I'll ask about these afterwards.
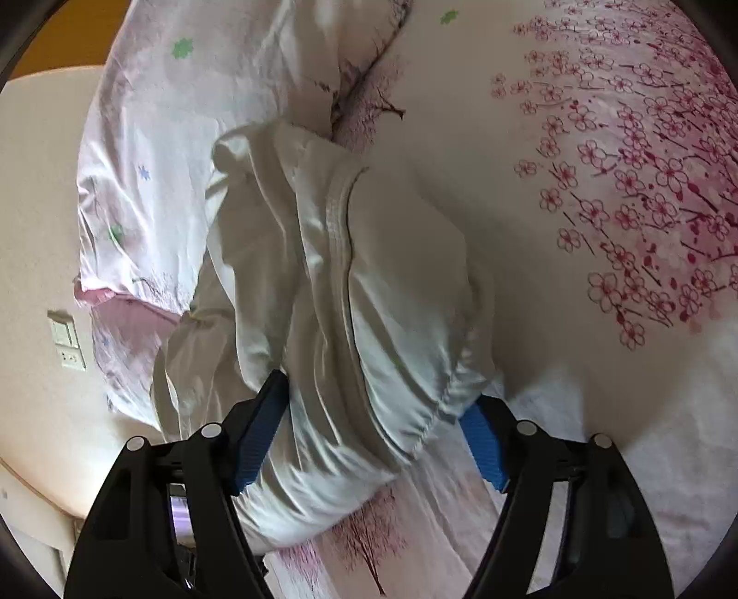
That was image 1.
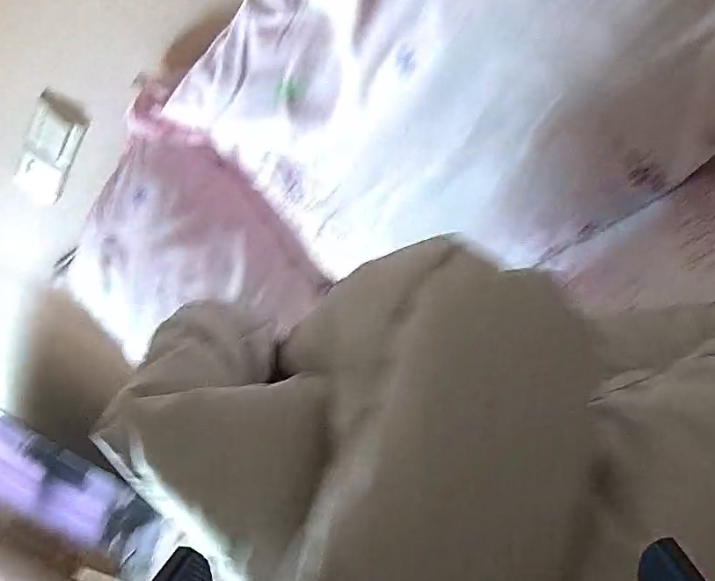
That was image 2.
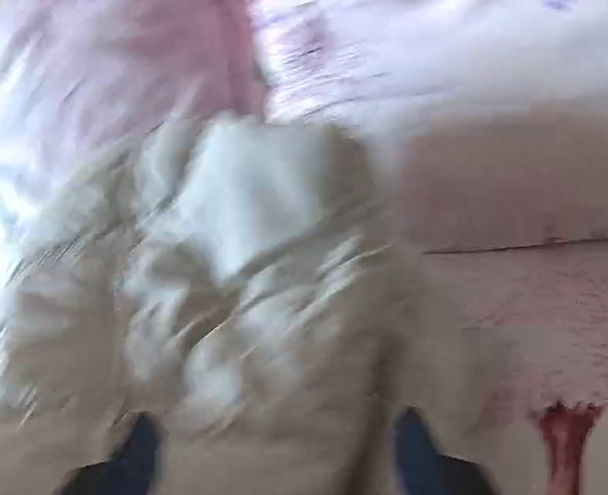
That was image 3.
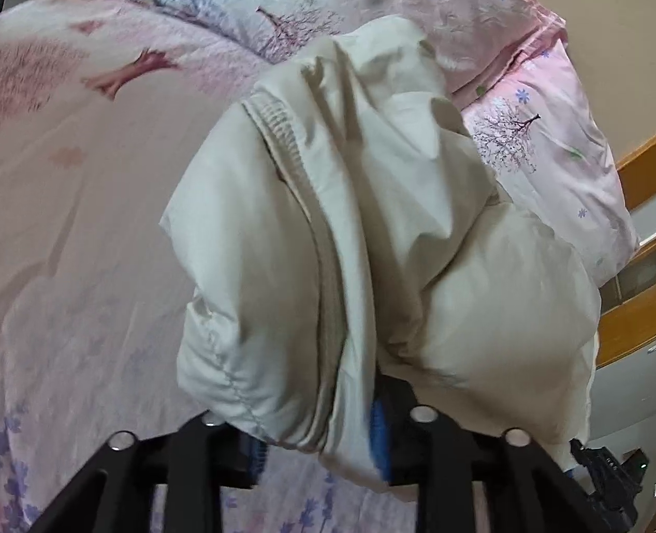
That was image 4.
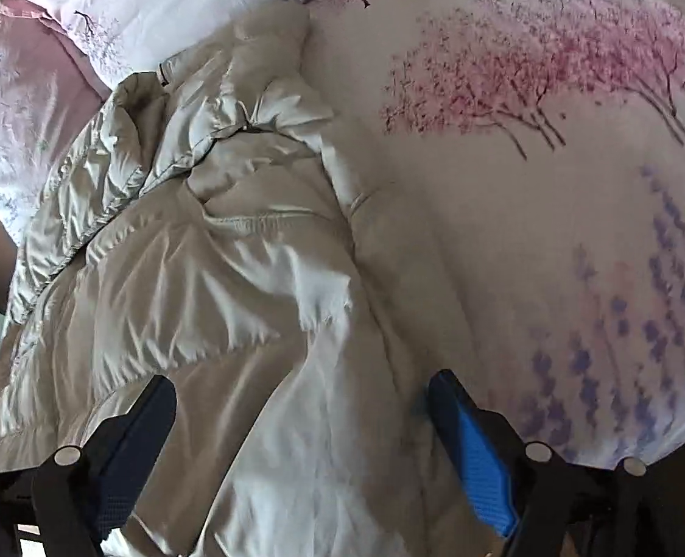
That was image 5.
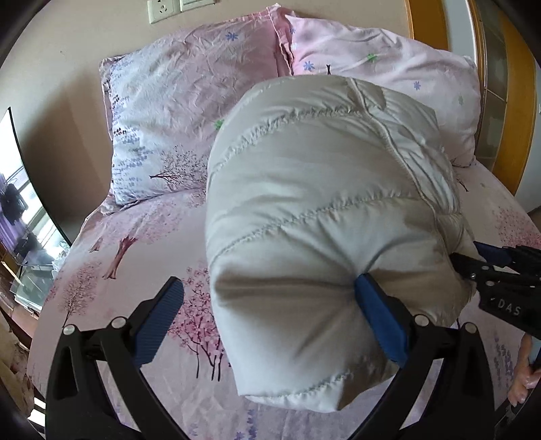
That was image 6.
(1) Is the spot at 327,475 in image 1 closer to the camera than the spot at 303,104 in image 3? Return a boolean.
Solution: True
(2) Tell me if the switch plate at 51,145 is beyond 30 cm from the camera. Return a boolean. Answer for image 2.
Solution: True
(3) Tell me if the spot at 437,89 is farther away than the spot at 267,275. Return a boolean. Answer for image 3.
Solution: True
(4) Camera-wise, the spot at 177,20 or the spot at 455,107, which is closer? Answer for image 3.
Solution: The spot at 455,107.
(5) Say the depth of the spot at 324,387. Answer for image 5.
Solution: 11.2 cm.
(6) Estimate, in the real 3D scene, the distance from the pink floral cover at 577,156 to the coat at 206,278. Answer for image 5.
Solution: 19.4 cm.
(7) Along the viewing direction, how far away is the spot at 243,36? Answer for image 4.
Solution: 29.8 cm.
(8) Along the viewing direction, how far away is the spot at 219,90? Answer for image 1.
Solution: 18.7 cm.
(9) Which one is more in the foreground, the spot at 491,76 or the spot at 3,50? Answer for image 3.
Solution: The spot at 491,76.
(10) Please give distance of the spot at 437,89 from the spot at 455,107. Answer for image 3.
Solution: 1.8 cm.
